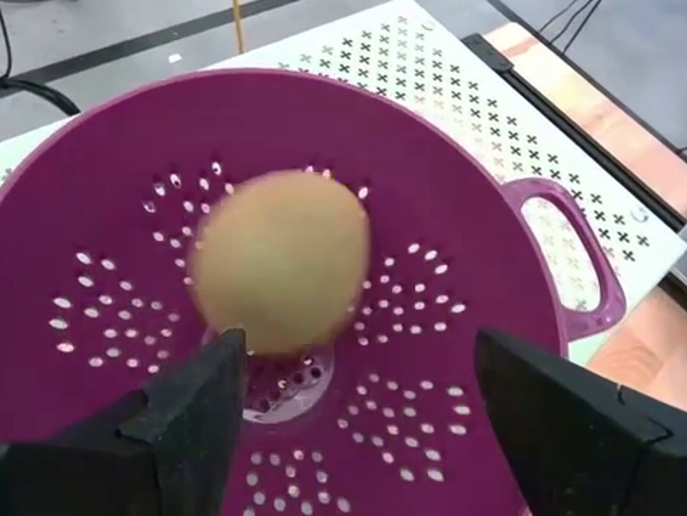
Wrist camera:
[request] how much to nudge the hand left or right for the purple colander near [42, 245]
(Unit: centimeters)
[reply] Left: 8.3 cm.
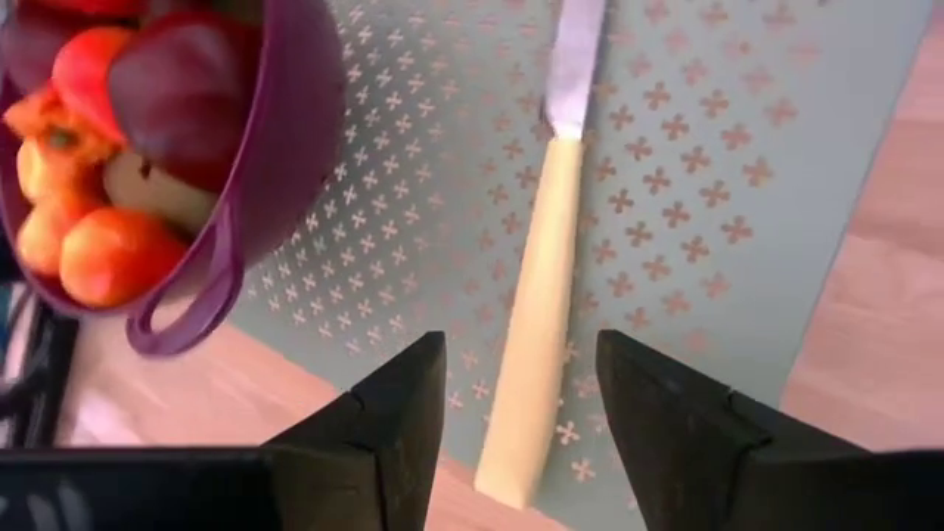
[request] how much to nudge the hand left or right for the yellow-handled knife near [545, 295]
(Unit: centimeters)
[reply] Right: 1.0 cm.
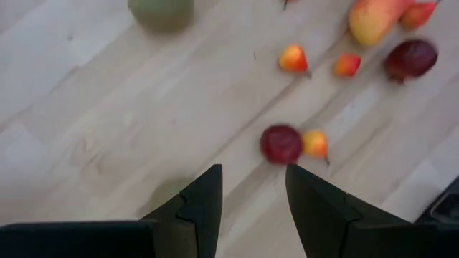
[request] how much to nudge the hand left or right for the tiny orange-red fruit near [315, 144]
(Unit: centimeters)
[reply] Right: 8.7 cm.
